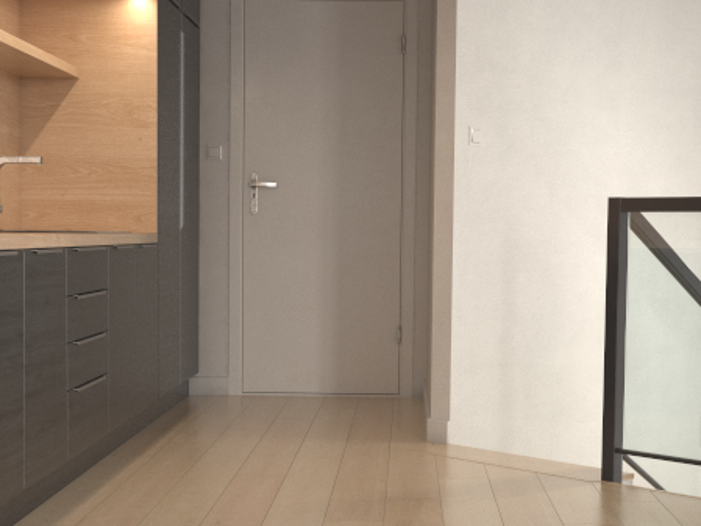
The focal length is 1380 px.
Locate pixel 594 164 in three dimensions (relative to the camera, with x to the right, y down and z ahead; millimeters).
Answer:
(1105, -445, 6271)

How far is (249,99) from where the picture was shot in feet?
23.9

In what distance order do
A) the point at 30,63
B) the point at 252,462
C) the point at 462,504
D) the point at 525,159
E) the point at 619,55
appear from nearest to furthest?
the point at 462,504 < the point at 252,462 < the point at 30,63 < the point at 525,159 < the point at 619,55

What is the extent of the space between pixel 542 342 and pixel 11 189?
2.38 m

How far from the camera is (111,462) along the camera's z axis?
203 inches

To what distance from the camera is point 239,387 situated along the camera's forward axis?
730cm

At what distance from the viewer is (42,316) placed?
4.19 metres

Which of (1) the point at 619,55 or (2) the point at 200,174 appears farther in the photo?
(2) the point at 200,174

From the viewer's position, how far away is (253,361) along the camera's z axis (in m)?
7.30

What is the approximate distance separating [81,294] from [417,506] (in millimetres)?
1347

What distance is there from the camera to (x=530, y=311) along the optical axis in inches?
236

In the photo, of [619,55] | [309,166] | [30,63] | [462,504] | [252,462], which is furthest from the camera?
[309,166]

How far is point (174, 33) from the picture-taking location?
21.2 feet

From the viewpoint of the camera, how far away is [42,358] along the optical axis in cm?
419

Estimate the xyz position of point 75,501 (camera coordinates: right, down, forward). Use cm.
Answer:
(-87, 76, 441)

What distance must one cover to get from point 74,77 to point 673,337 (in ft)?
9.39

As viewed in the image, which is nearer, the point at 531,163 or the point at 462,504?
the point at 462,504

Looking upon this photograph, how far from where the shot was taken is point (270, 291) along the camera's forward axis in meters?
7.29

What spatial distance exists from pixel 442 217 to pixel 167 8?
1646 mm

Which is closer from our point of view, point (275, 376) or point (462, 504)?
point (462, 504)

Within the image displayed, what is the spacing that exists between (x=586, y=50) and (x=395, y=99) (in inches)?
52.0

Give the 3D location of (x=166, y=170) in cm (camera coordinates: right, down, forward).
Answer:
(-83, -41, 629)

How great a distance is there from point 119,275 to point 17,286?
137cm
